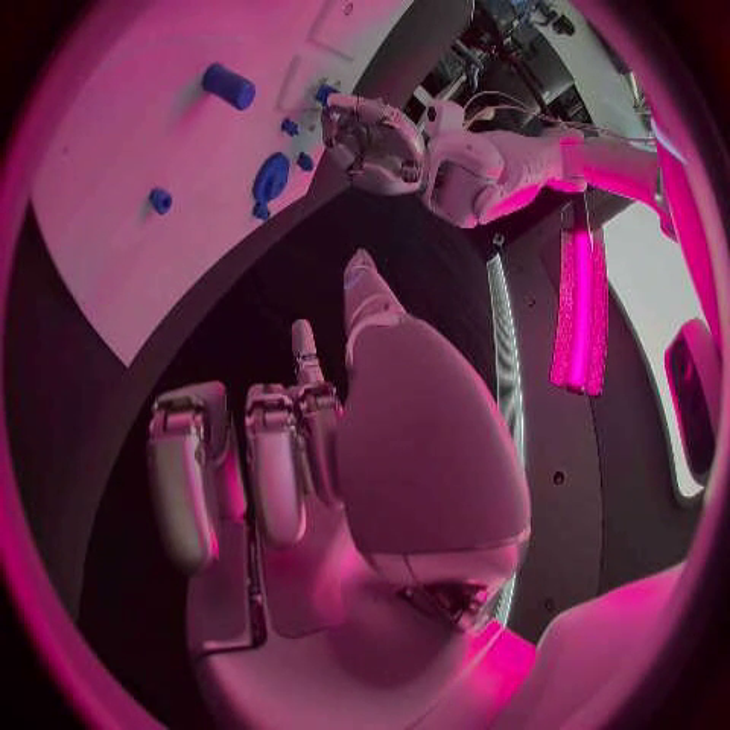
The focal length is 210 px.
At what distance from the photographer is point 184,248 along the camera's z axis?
0.158 meters

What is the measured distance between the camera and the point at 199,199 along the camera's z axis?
0.139 meters

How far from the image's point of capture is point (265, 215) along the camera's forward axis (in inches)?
9.86

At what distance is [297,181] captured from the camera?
30.2 centimetres

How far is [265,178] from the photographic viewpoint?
0.202 m

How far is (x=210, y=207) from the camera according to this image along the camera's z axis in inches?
6.30

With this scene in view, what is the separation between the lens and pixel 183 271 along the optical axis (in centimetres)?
17.5

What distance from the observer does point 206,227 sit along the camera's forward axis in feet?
0.564

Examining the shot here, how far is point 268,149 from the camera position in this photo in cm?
18.0
